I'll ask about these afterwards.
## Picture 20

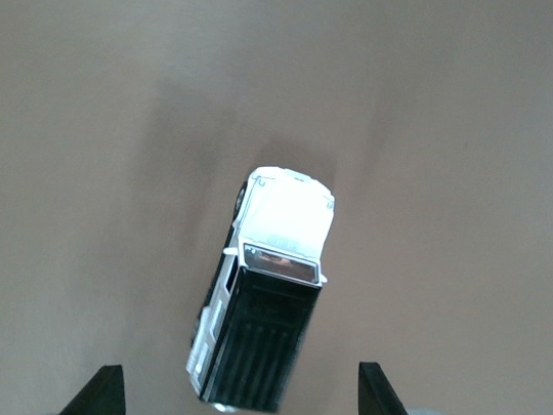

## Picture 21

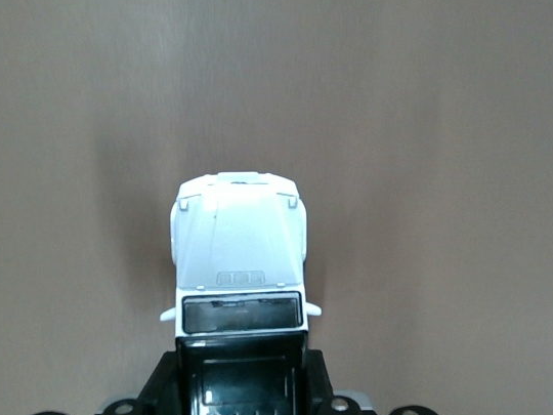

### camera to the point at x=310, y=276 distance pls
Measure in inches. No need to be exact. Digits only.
7

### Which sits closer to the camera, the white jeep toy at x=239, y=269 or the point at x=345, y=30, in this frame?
white jeep toy at x=239, y=269

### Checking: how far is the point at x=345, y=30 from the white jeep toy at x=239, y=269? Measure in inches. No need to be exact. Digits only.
4

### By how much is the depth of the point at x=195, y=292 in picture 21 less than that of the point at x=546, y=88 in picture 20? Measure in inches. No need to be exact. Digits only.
5

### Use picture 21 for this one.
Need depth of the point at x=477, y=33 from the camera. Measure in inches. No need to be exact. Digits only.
7

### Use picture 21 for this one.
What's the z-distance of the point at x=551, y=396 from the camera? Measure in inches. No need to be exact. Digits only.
8

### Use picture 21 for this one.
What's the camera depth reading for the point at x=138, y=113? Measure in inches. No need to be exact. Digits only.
6

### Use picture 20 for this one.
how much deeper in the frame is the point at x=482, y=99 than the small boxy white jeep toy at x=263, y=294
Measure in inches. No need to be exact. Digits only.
3

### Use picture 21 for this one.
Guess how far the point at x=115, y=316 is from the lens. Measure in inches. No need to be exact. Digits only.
7

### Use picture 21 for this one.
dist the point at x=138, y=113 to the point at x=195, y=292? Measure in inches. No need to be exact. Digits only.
3

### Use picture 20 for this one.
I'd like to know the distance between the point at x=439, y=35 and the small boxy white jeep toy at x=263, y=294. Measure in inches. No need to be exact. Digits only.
7

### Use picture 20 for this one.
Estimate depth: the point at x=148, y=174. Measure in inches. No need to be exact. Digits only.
9

